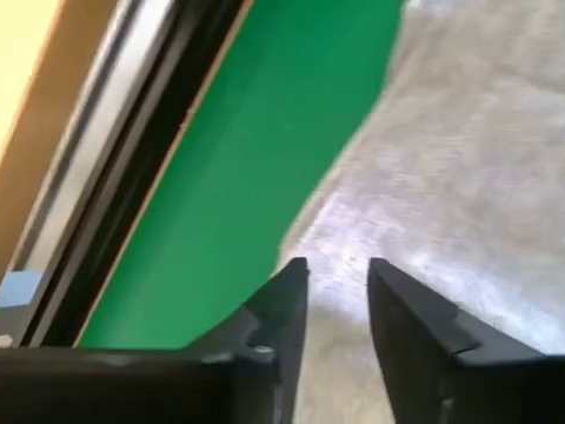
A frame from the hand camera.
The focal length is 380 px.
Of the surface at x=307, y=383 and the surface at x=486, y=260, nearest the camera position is the surface at x=486, y=260.
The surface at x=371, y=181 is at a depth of 14 centimetres.
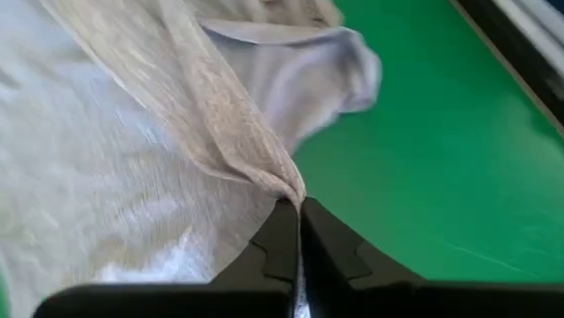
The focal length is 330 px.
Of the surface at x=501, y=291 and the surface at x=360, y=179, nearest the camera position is the surface at x=501, y=291.
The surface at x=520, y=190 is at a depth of 32 centimetres.
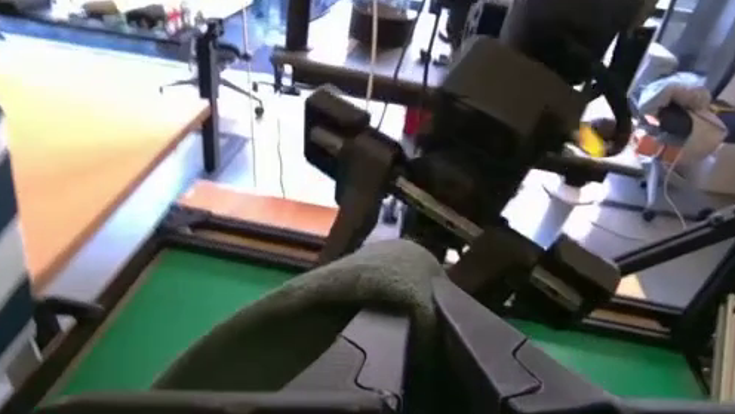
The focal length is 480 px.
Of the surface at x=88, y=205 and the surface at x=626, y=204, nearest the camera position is the surface at x=88, y=205.
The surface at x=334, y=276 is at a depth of 9 centimetres.
